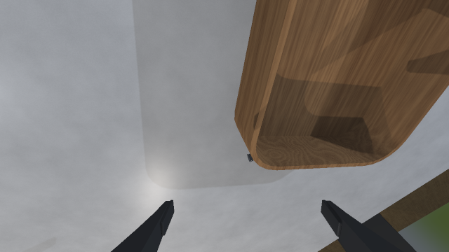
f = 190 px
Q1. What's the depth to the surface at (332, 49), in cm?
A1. 21.6 cm

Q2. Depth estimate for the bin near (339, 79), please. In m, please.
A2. 0.240 m

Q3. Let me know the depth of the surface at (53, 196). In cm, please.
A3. 24.6 cm

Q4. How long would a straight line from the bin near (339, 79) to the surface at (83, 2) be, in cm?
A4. 27.2 cm

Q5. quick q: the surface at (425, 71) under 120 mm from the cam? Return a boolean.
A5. false

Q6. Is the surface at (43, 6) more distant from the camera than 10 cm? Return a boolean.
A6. true

